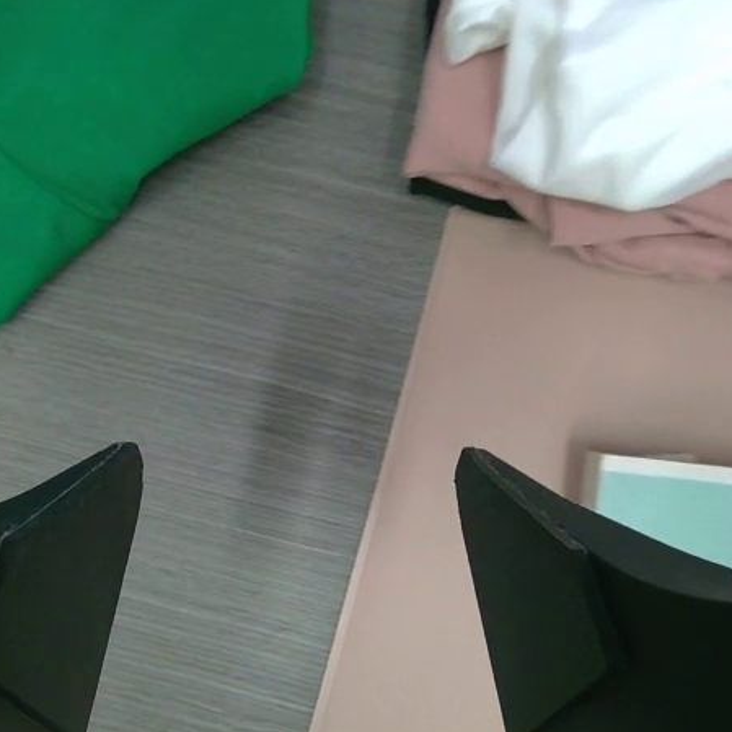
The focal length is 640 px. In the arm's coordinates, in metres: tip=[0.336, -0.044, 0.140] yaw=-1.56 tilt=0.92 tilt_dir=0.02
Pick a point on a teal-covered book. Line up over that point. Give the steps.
Teal-covered book: pixel (705, 515)
Where the gripper would land: (302, 442)
Gap right in the image ≈ 0.149 m
Gap up in the image ≈ -0.025 m
Image right, in the arm's axes = (cos(yaw), sin(yaw)) = (cos(-1.56), sin(-1.56)) = (0.011, -1.000)
Image up, in the arm's axes = (-sin(yaw), cos(yaw)) = (1.000, 0.011)
Move = gap right × image right + gap up × image up = 0.149 × (0.011, -1.000) + (-0.025) × (1.000, 0.011) = (-0.023, -0.149) m
Goal = tip + move = (0.336, -0.044) + (-0.023, -0.149) = (0.313, -0.193) m
Distance to move = √((-0.023)² + (-0.149)²) = 0.151 m
Already lined up (within 0.02 m)? 0.151 ≥ 0.02, so no
